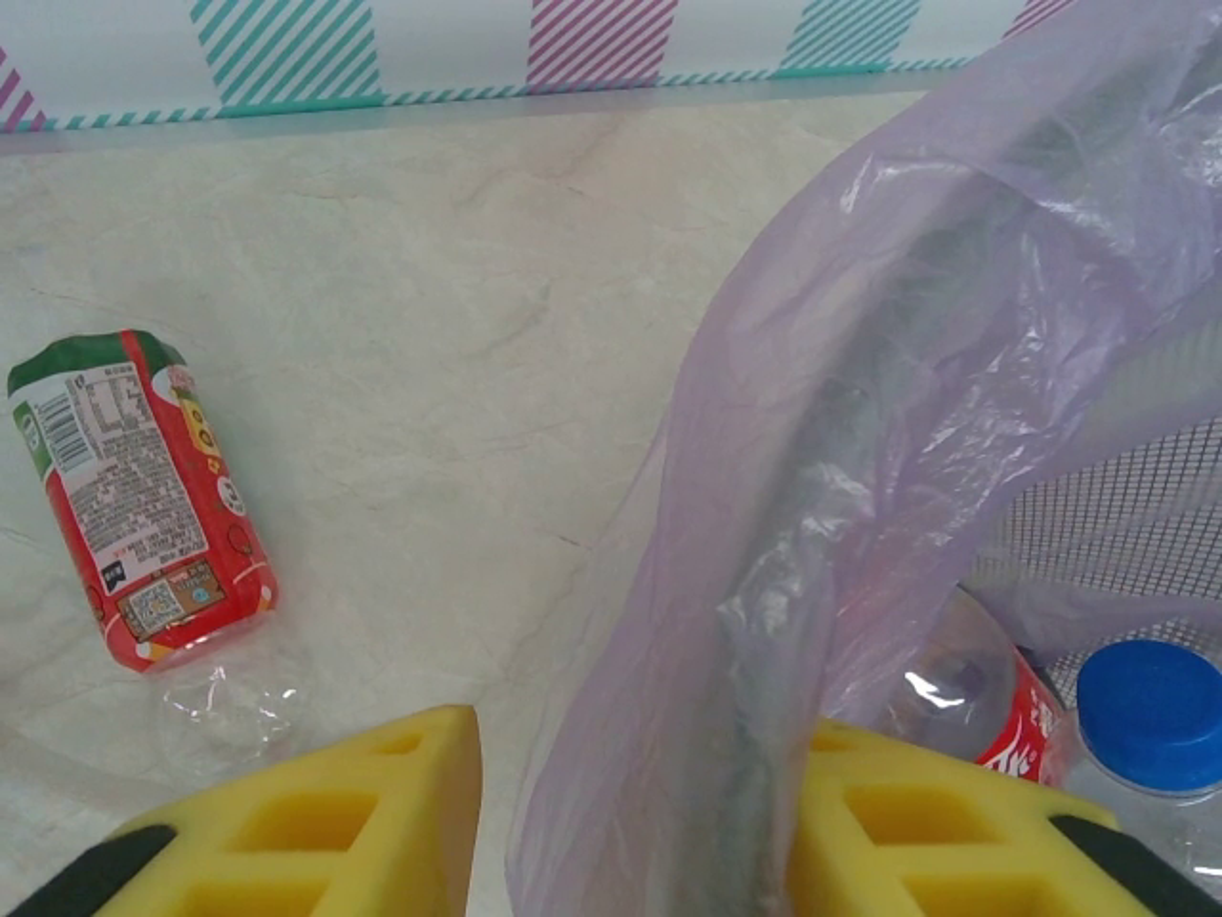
If the image is turned a quarter turn clockwise, does the blue cap @ (1150,713) end up lower or higher than the red-and-green labelled bottle @ (144,505)?
A: lower
B: higher

A

If the image were flipped top to bottom before planning, on which side, left or right, would the lavender bag @ (860,383) appear?
A: left
B: right

B

Considering only the blue cap @ (1150,713) and the red-and-green labelled bottle @ (144,505), is the red-and-green labelled bottle @ (144,505) in the foreground or the background?
A: the foreground
B: the background

B

A guess about which side of the blue cap @ (1150,713) the red-and-green labelled bottle @ (144,505) is on turned out correct. Which side was guessed, right or left?
A: right
B: left

B

